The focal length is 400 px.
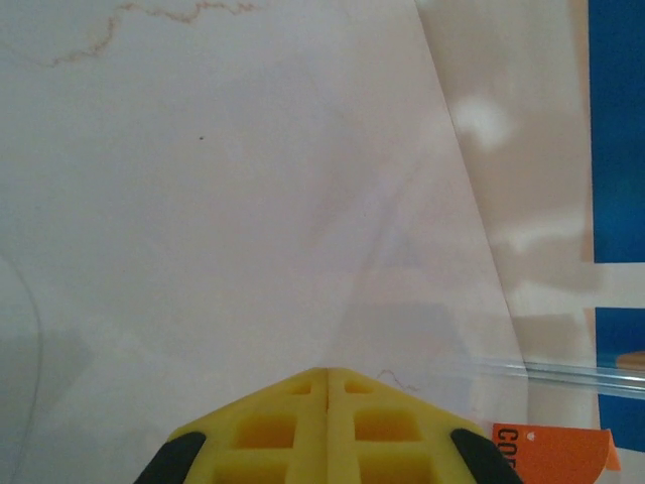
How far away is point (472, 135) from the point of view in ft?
1.47

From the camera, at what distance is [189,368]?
5.10 inches

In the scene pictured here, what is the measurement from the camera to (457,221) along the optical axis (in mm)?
425

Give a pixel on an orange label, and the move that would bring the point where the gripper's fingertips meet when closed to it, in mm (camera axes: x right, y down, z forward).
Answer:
(549, 448), offset (263, 207, 364)

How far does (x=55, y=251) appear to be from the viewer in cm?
9.8

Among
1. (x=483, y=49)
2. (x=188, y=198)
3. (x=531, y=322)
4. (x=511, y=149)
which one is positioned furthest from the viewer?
(x=531, y=322)

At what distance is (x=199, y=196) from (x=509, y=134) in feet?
1.31

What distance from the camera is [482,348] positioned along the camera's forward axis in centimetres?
49.6

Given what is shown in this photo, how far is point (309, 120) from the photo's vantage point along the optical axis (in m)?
0.20

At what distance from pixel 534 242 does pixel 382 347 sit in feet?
1.33

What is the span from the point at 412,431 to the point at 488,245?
54.1cm

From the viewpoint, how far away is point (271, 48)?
0.17 m

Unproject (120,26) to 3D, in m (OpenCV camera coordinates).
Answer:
(-0.060, -0.063, 0.115)

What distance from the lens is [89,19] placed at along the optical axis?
0.11 m

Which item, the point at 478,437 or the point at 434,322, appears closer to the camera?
the point at 478,437

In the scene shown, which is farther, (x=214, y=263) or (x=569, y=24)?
(x=569, y=24)

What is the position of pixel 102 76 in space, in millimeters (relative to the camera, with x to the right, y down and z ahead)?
(-62, -46, 110)

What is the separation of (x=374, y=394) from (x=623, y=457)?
0.94 m
